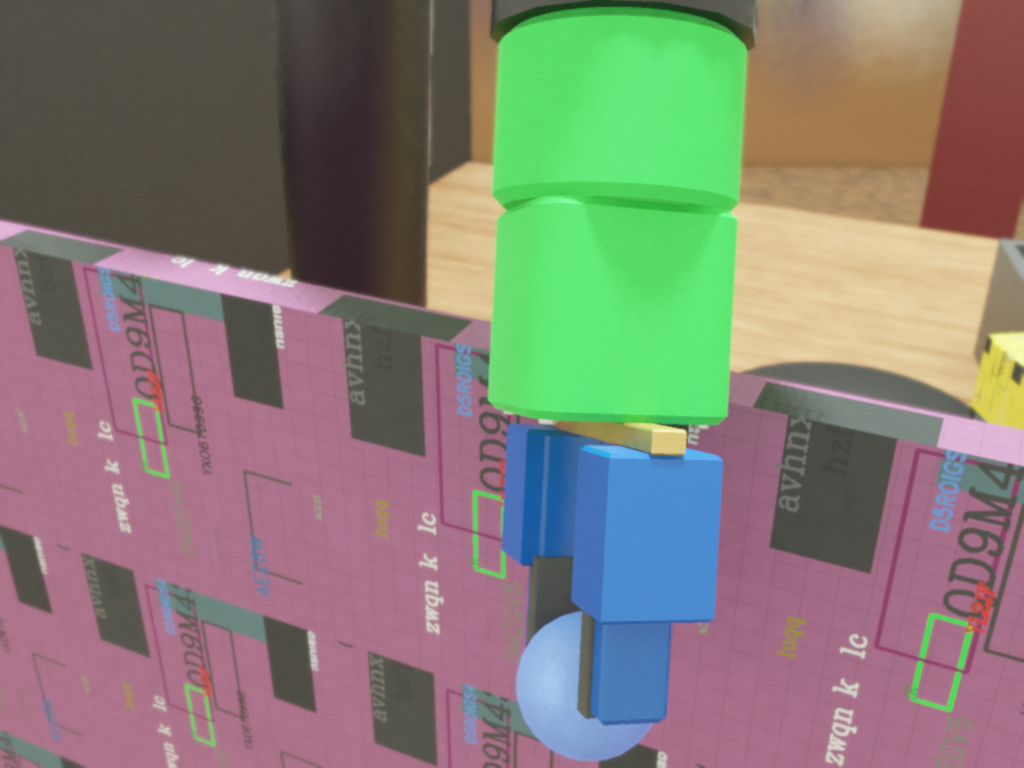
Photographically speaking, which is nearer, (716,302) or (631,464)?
(631,464)

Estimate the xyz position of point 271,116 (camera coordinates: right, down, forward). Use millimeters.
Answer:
(-258, -287, 1185)

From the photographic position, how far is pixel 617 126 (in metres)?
0.267

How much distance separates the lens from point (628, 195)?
10.63 inches

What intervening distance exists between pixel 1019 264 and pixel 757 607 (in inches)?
29.56

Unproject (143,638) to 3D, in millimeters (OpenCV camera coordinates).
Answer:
(-170, 118, 511)

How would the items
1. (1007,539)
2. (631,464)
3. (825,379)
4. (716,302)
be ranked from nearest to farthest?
1. (631,464)
2. (716,302)
3. (1007,539)
4. (825,379)

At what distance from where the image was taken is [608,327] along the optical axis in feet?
0.896

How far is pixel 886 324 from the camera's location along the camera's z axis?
115.1cm

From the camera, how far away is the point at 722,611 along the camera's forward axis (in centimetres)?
36.1

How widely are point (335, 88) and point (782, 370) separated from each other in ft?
2.123

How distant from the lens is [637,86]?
267 millimetres

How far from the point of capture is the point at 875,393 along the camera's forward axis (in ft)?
3.281

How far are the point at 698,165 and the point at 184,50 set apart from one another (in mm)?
888

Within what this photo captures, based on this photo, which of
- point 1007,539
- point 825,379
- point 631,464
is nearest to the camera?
point 631,464

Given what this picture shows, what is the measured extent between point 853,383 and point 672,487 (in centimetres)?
80.1

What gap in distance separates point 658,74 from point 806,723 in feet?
0.725

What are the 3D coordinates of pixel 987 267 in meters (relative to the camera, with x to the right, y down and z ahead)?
(0.554, -0.136, 1.289)

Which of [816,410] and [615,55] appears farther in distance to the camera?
[816,410]

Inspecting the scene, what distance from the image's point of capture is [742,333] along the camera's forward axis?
113.1cm

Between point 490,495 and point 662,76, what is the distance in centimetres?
16.7

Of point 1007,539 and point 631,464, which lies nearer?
point 631,464

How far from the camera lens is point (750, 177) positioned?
4061 mm
